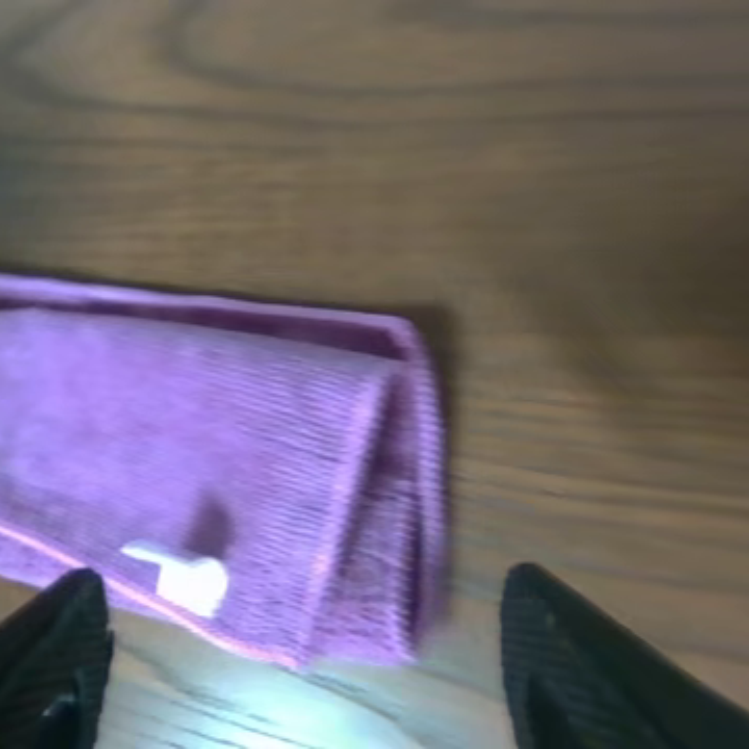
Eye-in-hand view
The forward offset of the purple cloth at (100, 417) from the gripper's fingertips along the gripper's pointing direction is 0.130 metres.
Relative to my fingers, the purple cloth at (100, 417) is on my left.
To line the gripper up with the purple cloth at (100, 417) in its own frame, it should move 0.067 metres left and 0.038 metres down.
